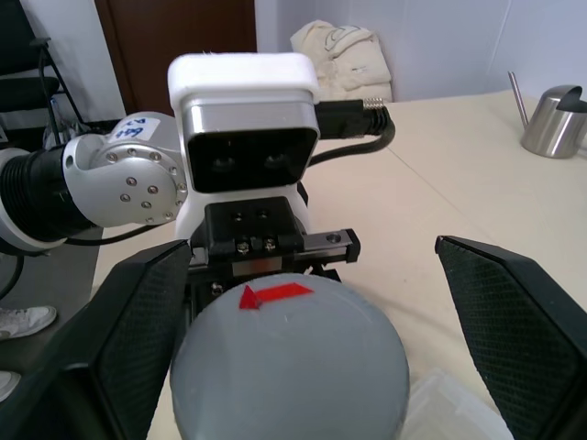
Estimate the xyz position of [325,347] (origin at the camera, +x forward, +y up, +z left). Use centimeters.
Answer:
(7.0, -2.5, -0.8)

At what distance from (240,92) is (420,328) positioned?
0.839ft

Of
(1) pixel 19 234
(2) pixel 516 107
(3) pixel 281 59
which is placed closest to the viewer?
(3) pixel 281 59

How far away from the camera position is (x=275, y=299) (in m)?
0.083

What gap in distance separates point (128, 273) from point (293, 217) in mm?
75

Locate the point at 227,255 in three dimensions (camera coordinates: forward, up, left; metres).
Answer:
(0.125, -0.013, 0.020)

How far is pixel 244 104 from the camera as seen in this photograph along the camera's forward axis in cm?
10.4

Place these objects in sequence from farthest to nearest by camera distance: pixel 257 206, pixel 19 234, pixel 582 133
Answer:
pixel 582 133, pixel 19 234, pixel 257 206

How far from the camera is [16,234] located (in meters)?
0.208

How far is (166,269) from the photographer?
84 millimetres

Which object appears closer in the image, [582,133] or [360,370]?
[360,370]

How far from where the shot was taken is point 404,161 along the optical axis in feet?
1.713

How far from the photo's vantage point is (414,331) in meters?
0.290

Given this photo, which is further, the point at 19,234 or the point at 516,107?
the point at 516,107

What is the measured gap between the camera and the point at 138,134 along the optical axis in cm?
19.9

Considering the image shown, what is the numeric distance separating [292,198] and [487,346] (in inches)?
3.53

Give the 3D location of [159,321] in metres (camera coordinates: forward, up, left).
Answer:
(0.078, -0.022, 0.027)

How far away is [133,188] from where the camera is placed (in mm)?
199

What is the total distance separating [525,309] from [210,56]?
0.100 meters

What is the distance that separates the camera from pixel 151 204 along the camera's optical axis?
20.8cm

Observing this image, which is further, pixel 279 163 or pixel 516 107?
pixel 516 107

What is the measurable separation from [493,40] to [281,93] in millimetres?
922

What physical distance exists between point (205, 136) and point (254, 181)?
0.032 meters
